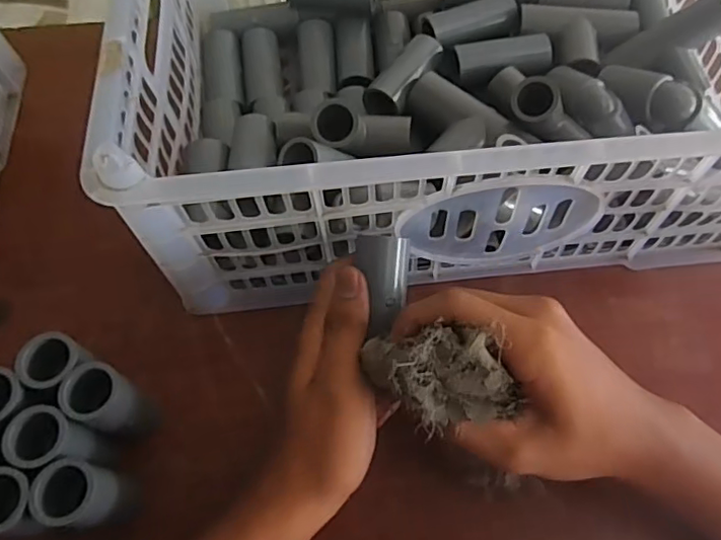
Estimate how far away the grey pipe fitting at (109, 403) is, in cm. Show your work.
Endpoints: (70, 373), (143, 431)
Physical span ≈ 5.1 cm
Apparent span = sqrt((143 - 70)^2 + (431 - 373)^2) = 93 px
Focal length ≈ 590 px
Distance from the camera = focal length * physical span / apparent span = 590 * 5.1 / 93 = 32.4 cm
